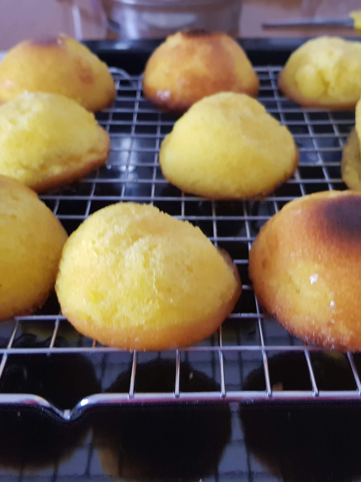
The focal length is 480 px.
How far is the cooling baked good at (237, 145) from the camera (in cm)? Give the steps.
Opposite edges: (159, 152), (298, 153)
Real size: about 7.2 cm
Size in pixels = sqrt((298 - 159)^2 + (153 - 152)^2) = 139 px
Distance from the camera = focal length * real size / size in pixels = 480 * 7.2 / 139 = 24.9 cm
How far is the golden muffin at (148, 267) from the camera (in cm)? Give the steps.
Opposite edges: (55, 282), (240, 282)
Real size: about 7.1 cm
Size in pixels = 240 - 55 = 185 px
Distance from the camera = focal length * real size / size in pixels = 480 * 7.1 / 185 = 18.4 cm
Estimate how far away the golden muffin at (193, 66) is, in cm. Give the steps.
Opposite edges: (142, 80), (258, 80)
Real size: about 7.7 cm
Size in pixels = 258 - 142 = 116 px
Distance from the camera = focal length * real size / size in pixels = 480 * 7.7 / 116 = 31.9 cm
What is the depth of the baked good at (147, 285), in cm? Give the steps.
Opposite edges: (55, 280), (240, 280)
Real size: about 7.1 cm
Size in pixels = 240 - 55 = 185 px
Distance from the camera = focal length * real size / size in pixels = 480 * 7.1 / 185 = 18.4 cm
